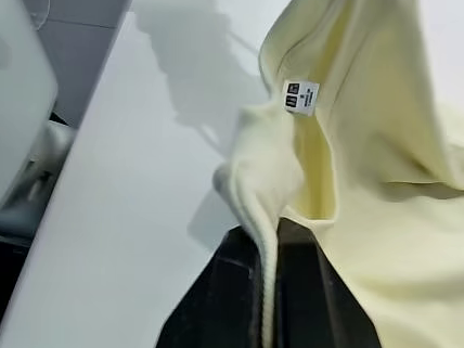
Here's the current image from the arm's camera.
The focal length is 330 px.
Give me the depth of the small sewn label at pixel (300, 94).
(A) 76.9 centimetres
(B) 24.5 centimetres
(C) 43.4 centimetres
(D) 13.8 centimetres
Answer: (D)
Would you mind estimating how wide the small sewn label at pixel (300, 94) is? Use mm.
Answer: 14 millimetres.
